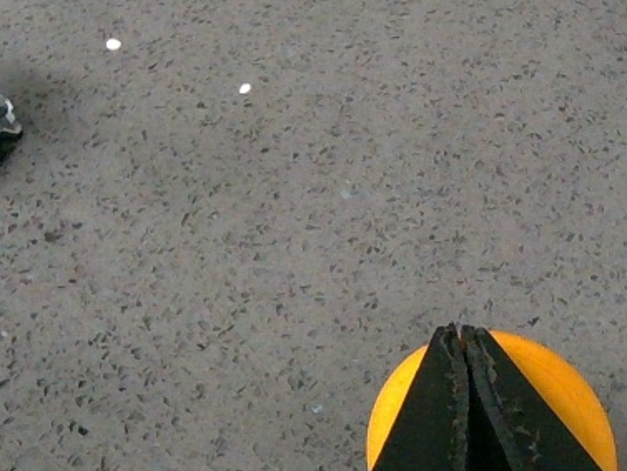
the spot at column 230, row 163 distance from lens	22.7 centimetres
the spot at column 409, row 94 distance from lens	23.8 centimetres
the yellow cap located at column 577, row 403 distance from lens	10.0 centimetres
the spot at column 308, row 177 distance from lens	22.3 centimetres
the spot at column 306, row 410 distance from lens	18.4 centimetres
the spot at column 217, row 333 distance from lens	19.7 centimetres
